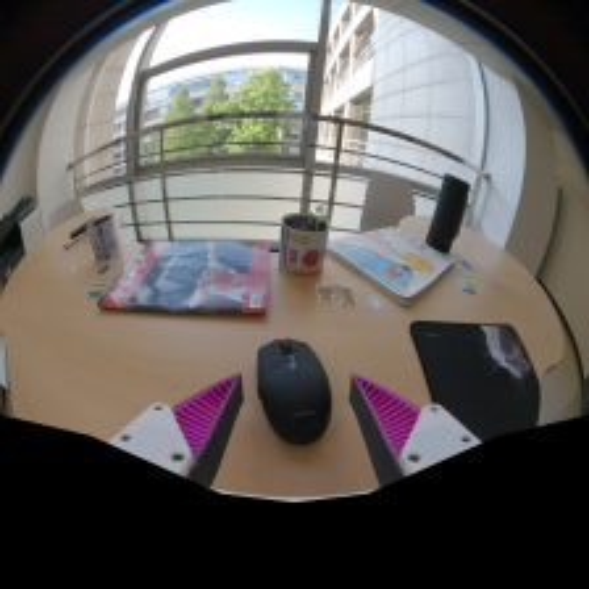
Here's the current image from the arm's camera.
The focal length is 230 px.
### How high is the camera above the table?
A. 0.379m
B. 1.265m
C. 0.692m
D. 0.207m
D. 0.207m

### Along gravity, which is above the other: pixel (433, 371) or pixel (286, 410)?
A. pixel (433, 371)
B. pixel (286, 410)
B. pixel (286, 410)

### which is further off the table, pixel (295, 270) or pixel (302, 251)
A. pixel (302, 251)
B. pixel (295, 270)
A. pixel (302, 251)

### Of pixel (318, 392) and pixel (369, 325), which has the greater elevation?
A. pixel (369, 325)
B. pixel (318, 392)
B. pixel (318, 392)

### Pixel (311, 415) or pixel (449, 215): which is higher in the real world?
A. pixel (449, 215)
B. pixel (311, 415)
A. pixel (449, 215)

